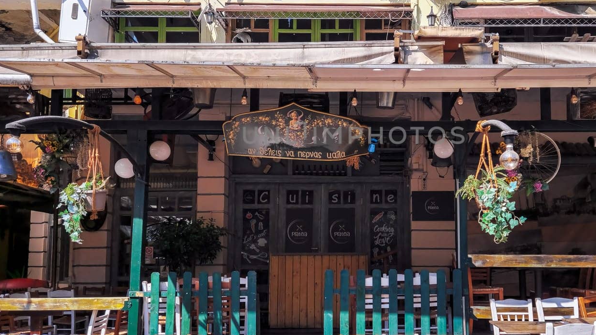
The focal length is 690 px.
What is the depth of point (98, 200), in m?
8.80
